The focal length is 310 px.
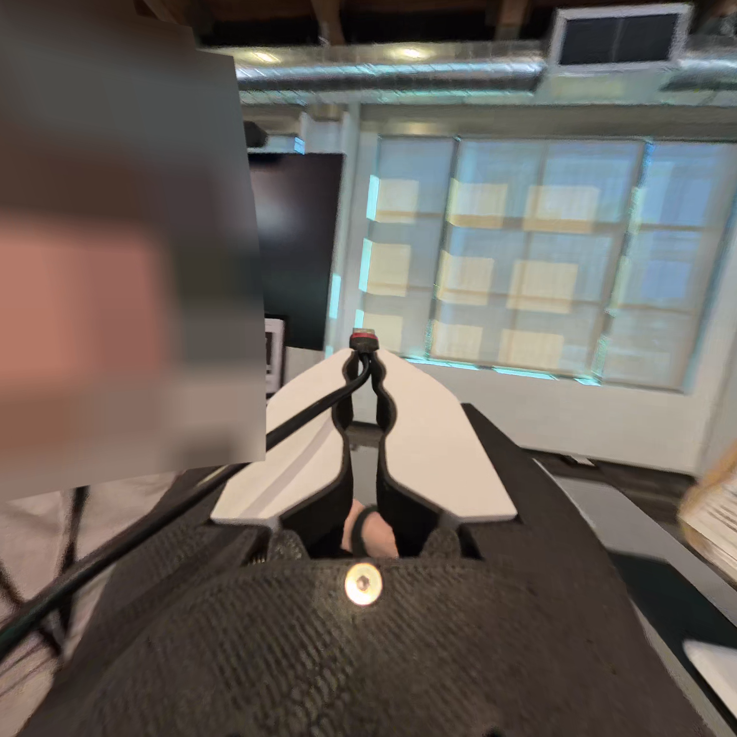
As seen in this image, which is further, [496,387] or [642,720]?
[496,387]

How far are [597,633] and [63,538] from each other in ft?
1.589

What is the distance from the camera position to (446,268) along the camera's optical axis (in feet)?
9.579

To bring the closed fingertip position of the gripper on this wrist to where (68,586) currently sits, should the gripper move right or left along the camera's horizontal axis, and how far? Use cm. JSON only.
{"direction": "left", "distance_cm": 5.2}

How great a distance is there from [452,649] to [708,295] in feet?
12.753

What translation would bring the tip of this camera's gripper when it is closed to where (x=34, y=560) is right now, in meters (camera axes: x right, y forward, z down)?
(-0.334, 0.166, 0.199)

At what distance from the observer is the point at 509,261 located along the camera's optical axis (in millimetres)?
2822

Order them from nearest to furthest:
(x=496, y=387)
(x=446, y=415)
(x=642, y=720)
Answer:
(x=642, y=720)
(x=446, y=415)
(x=496, y=387)

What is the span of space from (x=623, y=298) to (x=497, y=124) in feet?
6.082

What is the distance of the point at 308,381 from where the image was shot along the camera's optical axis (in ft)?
0.347

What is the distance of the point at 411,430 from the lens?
0.086m

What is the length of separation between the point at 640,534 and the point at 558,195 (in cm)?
300.7

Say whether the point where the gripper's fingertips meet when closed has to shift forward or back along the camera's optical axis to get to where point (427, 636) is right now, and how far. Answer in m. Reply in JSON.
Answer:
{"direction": "back", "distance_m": 0.101}

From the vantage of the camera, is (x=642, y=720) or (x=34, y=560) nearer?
(x=642, y=720)

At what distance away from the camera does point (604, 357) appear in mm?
2780

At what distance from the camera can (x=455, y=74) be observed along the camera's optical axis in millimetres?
2043

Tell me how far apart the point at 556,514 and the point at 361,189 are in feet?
10.912

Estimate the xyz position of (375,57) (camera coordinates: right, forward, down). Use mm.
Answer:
(50, 2062, -2074)

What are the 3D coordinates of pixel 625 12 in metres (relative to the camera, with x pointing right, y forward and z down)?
(1.431, 1.719, -1.977)

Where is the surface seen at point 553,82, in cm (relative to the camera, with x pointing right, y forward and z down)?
(113.5, 189.5, -175.2)

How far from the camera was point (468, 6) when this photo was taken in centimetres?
224.9

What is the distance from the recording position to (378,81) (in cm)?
214.0

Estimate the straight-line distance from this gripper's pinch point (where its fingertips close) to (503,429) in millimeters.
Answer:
3128

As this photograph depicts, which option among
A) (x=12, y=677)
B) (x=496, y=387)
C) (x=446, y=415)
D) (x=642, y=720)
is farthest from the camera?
(x=496, y=387)

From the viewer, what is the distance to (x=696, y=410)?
2.661m

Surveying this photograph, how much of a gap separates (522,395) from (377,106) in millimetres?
2893

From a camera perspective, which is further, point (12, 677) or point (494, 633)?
point (12, 677)
